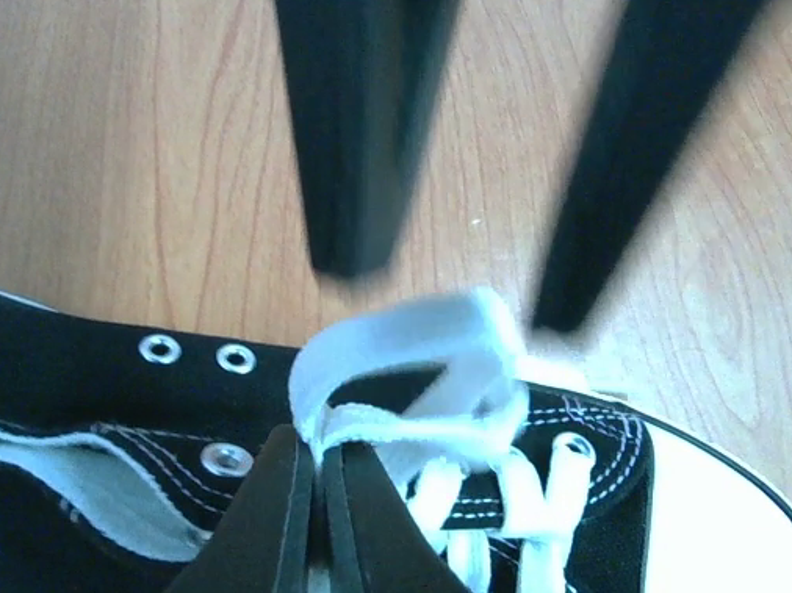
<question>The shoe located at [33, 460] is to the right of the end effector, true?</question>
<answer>no</answer>
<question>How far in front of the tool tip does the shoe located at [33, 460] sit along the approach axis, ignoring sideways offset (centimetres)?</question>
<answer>1.5</answer>
